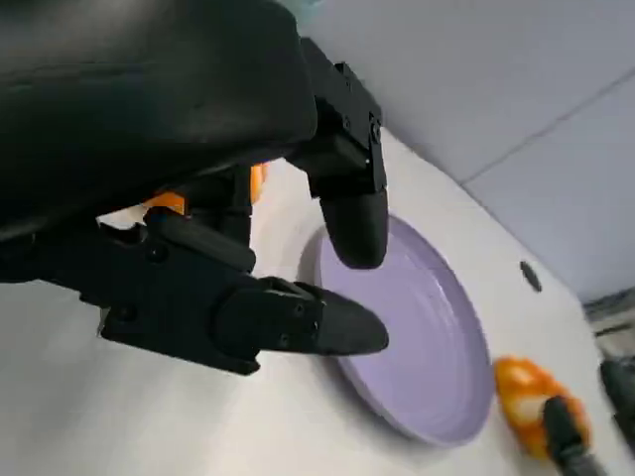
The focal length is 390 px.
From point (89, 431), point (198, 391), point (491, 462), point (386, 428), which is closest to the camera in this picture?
point (89, 431)

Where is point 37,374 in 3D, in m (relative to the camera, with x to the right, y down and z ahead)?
(-0.118, 0.056, 0.160)

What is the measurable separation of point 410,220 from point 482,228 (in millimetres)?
212

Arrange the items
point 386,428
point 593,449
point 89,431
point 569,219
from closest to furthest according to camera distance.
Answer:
point 89,431
point 386,428
point 593,449
point 569,219

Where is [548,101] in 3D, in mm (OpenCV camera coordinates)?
(309, -190, 530)

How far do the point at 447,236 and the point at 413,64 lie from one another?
0.238 metres

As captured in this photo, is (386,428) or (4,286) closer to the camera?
(4,286)

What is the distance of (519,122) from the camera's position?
0.559 meters

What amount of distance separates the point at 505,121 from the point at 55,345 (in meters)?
0.589

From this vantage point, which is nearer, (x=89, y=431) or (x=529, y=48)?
(x=89, y=431)

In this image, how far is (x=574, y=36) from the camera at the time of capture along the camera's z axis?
0.473 m

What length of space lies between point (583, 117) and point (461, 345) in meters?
0.394

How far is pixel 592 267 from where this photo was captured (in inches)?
27.95

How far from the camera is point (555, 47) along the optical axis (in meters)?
0.484

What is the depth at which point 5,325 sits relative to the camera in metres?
0.160

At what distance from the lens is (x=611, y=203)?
0.617 m

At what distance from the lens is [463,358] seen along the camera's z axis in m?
0.362

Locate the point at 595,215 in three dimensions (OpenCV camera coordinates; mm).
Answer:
(450, -40, 638)

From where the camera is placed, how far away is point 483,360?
35.8 cm

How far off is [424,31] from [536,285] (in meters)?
0.433

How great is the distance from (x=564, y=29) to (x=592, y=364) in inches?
20.15

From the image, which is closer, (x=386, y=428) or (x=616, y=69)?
(x=386, y=428)

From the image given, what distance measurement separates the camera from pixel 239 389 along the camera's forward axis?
21.5cm
